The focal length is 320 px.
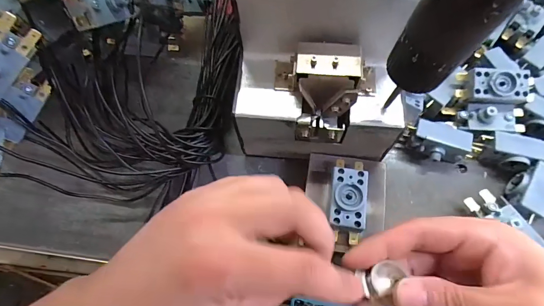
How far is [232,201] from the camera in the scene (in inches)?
6.15

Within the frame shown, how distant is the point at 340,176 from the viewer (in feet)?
0.82

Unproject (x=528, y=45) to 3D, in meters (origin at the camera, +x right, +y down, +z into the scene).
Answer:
(0.259, -0.109, 0.319)

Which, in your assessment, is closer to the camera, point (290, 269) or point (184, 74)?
point (290, 269)

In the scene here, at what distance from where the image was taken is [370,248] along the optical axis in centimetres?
17.3

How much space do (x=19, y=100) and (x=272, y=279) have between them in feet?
0.84

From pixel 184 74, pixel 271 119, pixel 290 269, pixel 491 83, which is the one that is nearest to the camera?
pixel 290 269

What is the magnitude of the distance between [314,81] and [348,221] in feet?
0.35

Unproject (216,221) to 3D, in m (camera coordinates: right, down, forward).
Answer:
(-0.025, 0.031, 0.145)

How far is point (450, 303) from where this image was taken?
0.493 ft

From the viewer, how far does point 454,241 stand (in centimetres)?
16.8

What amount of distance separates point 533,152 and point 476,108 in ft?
0.19

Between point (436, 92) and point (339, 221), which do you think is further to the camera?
point (436, 92)

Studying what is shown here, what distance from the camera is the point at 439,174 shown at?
296 millimetres

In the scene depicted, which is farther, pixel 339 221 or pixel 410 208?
pixel 410 208

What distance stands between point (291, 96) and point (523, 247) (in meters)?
0.17

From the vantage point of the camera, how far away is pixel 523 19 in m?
0.32

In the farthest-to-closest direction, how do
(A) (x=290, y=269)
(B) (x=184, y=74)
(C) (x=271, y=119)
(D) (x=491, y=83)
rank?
1. (B) (x=184, y=74)
2. (D) (x=491, y=83)
3. (C) (x=271, y=119)
4. (A) (x=290, y=269)

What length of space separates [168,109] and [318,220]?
9.31 inches

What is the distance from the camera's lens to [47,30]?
23.3 centimetres

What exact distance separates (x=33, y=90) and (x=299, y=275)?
26.9 centimetres

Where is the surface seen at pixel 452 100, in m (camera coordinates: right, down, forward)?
(0.171, -0.049, 0.297)

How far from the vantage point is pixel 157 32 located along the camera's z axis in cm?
33.1
